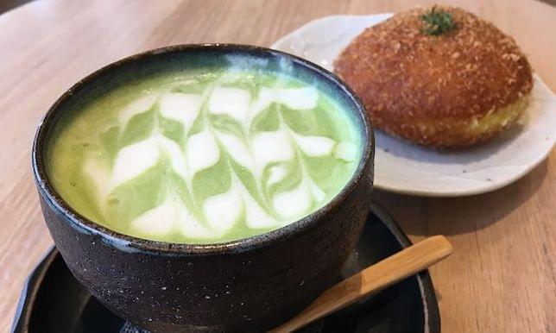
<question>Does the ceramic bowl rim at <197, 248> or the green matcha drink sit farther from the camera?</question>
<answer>the green matcha drink</answer>
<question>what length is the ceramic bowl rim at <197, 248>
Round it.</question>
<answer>approx. 0.10 m</answer>
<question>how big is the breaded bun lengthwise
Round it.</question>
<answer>approx. 0.09 m</answer>
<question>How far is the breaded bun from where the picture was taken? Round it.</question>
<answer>approx. 0.44 m</answer>
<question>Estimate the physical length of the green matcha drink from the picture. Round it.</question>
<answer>approx. 0.10 m</answer>
